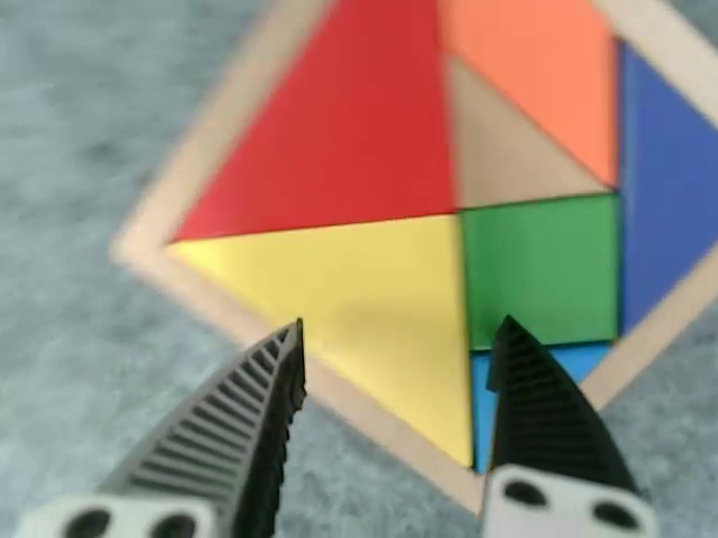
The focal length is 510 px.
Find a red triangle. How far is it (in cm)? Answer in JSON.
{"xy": [348, 146], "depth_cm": 11.3}
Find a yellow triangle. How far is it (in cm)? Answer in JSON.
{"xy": [375, 288], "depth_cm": 12.3}
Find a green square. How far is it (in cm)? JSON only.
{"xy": [540, 258], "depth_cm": 12.1}
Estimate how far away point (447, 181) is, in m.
0.12
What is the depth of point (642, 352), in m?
0.13
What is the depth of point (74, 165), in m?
0.12
